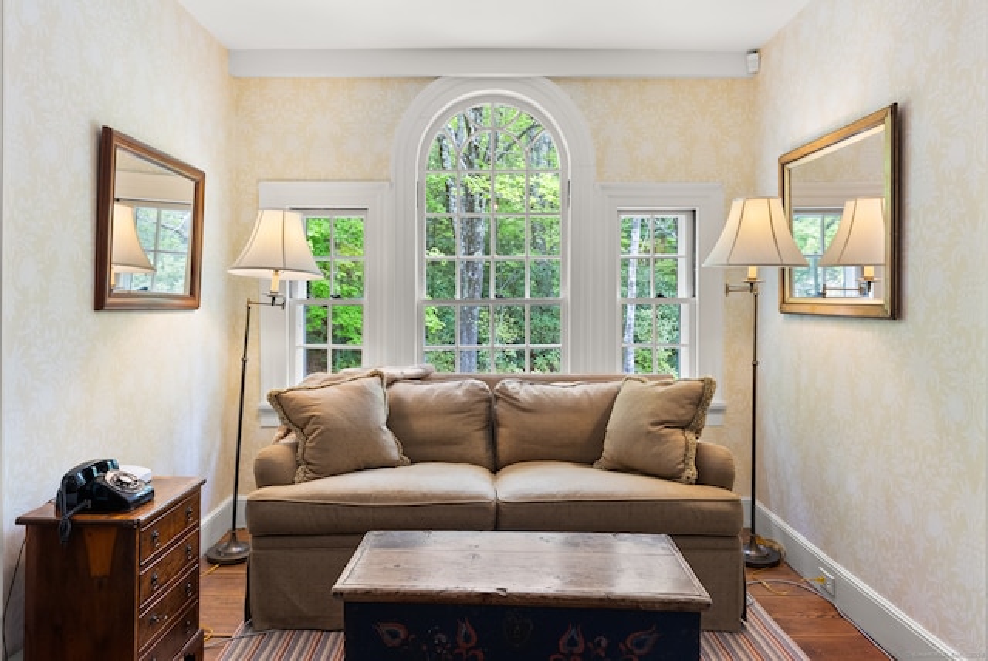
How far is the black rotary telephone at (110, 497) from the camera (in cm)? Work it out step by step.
Edge pixels: (56, 513), (149, 471)
Real size parallel to the image plane ≈ 30.9 cm
Size in pixels = sqrt((149 - 56)^2 + (513 - 471)^2) = 102 px
Focal length ≈ 650 px
Distance = focal length * real size / size in pixels = 650 * 30.9 / 102 = 196.9 cm
